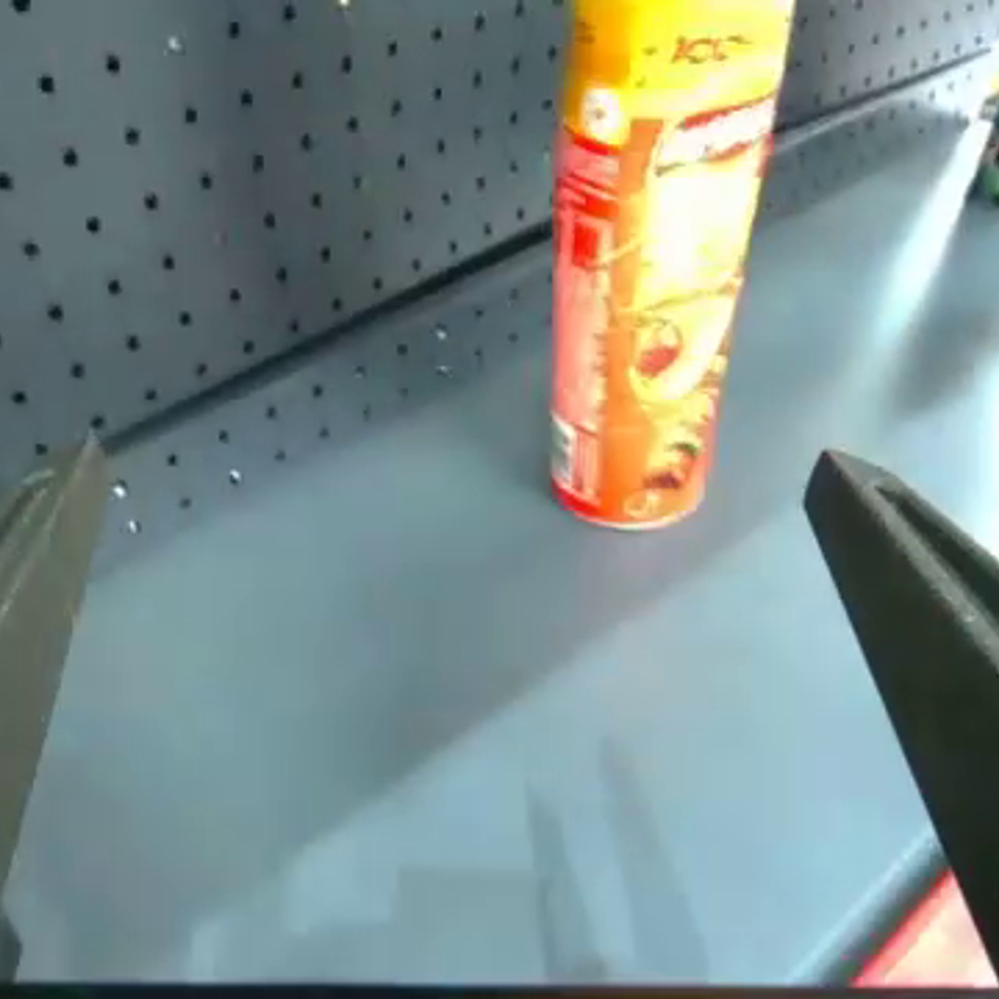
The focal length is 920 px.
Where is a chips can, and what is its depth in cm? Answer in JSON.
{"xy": [678, 59], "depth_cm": 25.7}
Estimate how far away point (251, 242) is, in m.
0.361
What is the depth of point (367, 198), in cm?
38.7
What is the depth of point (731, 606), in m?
0.350
